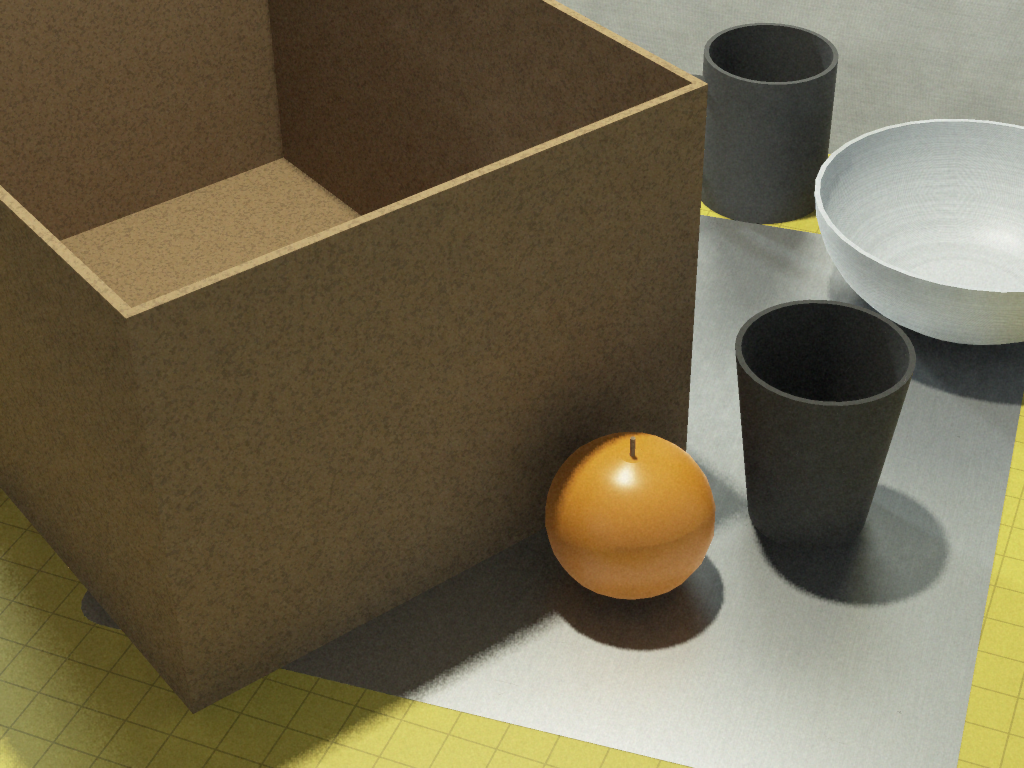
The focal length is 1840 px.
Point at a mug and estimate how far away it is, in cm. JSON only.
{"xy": [766, 120], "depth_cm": 111.4}
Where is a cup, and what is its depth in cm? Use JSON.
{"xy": [814, 441], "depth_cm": 86.3}
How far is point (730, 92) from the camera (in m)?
1.11
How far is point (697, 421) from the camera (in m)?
1.00
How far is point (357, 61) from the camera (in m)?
1.09
